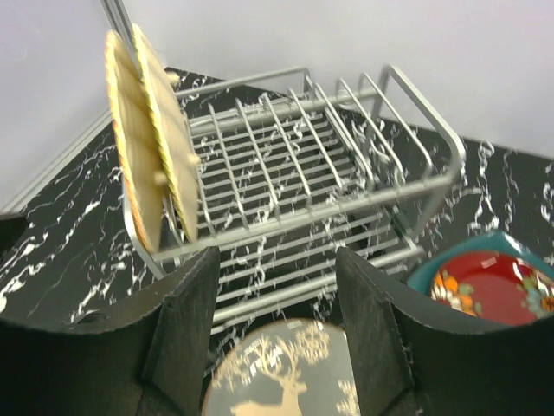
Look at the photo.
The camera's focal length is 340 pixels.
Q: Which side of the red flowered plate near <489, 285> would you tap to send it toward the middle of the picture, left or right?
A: right
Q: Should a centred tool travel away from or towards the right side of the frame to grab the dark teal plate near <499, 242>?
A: towards
